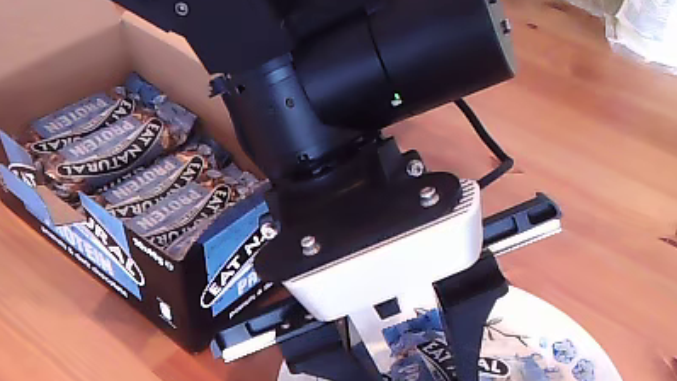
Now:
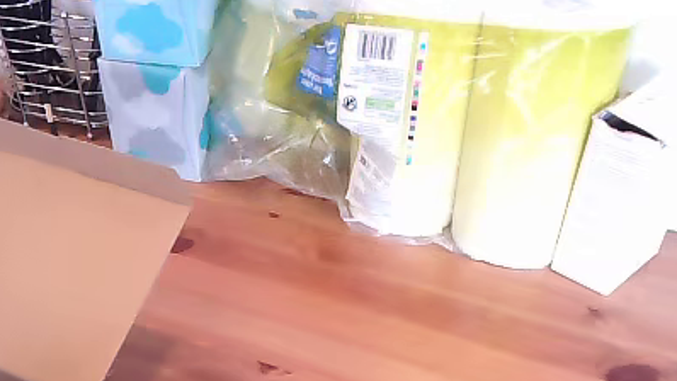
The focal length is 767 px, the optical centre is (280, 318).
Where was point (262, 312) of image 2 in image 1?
[503, 114]
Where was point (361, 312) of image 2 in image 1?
[606, 130]
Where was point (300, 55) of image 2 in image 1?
out of view
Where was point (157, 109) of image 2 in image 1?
out of view
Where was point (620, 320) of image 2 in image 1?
out of view
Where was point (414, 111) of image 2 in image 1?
out of view
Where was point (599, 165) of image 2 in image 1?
out of view
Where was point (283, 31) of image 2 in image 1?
out of view
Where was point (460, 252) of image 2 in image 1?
out of view
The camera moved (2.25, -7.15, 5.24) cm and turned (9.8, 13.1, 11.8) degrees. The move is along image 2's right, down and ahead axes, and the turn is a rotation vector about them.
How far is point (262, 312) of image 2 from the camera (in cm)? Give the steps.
Same point in image 1: (503, 114)
Lens distortion: small
With the camera's turn undone = (503, 114) rotated by (-9.8, -13.1, -11.8) degrees = (288, 233)
Disparity in y = 233 - 312 = -79 px
Pixels from centre = 233 - 318 = -85 px
Depth = (focal length * move down - pixels from centre * move ahead) / disparity = (767 * (-7.15) - (-85) * 5.24) / (-79) = (-5484.05 - (-445.4)) / (-79) = -5038.65 / (-79) = 63.8 cm
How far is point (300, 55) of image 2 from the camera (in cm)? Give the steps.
Same point in image 1: out of view, so can't triangulate
Estimated depth: about 70.6 cm
